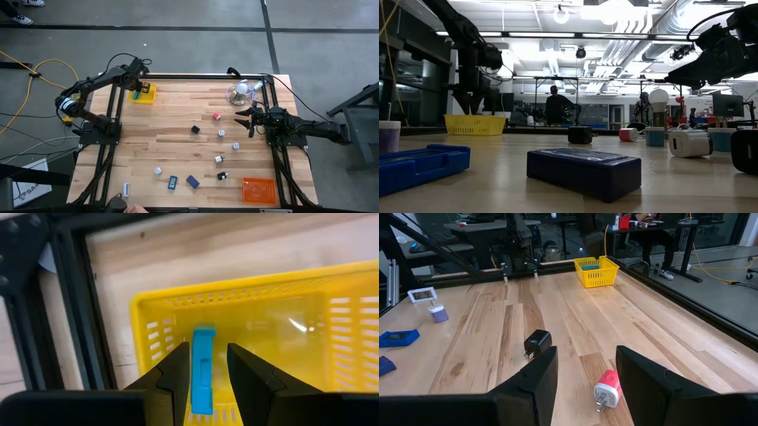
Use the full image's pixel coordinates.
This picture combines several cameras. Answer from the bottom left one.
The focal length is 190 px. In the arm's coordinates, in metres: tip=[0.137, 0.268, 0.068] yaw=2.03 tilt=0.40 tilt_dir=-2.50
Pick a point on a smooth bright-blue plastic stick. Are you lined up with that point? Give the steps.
Smooth bright-blue plastic stick: at (202, 368)
Spot straight below the gripper: (208, 350)
Gap right in the image ≈ -0.004 m
Gap up in the image ≈ -0.013 m
Image right, in the arm's axes = (cos(yaw), sin(yaw)) = (cos(2.03), sin(2.03)) = (-0.443, 0.896)
Image up, in the arm's axes = (-sin(yaw), cos(yaw)) = (-0.896, -0.443)
Move = gap right × image right + gap up × image up = -0.004 × (-0.443, 0.896) + (-0.013) × (-0.896, -0.443) = (0.013, 0.002) m
New position = tip + move = (0.137, 0.268) + (0.013, 0.002) = (0.150, 0.270) m
Length of the move = √(0.013² + 0.002²) = 0.013 m
Lined up (within 0.02 m)? 0.013 < 0.02, so yes
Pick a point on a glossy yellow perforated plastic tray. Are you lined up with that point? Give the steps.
Glossy yellow perforated plastic tray: at (308, 301)
Spot straight below the gripper: (208, 350)
Gap right in the image ≈ 0.080 m
Gap up in the image ≈ 0.036 m
Image right, in the arm's axes = (cos(yaw), sin(yaw)) = (cos(2.03), sin(2.03)) = (-0.443, 0.896)
Image up, in the arm's axes = (-sin(yaw), cos(yaw)) = (-0.896, -0.443)
Move = gap right × image right + gap up × image up = 0.080 × (-0.443, 0.896) + 0.036 × (-0.896, -0.443) = (-0.068, 0.056) m
New position = tip + move = (0.137, 0.268) + (-0.068, 0.056) = (0.069, 0.324) m
Length of the move = √((-0.068)² + 0.056²) = 0.088 m
Lined up (within 0.02 m)? 0.088 ≥ 0.02, so no
